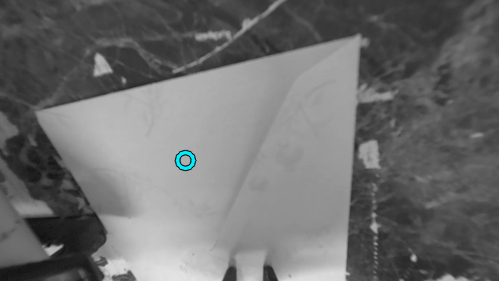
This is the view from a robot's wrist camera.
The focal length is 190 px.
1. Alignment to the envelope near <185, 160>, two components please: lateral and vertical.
0.9 inches left, 2.1 inches up.
